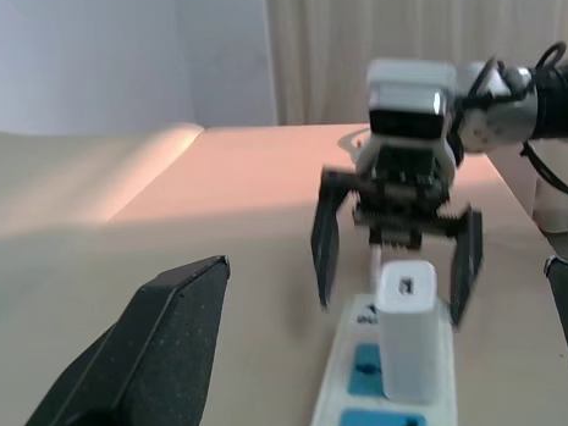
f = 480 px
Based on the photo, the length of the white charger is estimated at 60 mm.
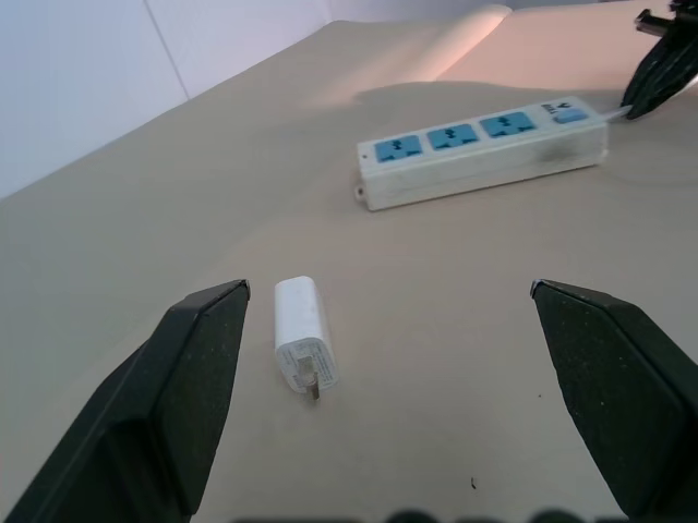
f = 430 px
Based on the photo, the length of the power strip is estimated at 177 mm.
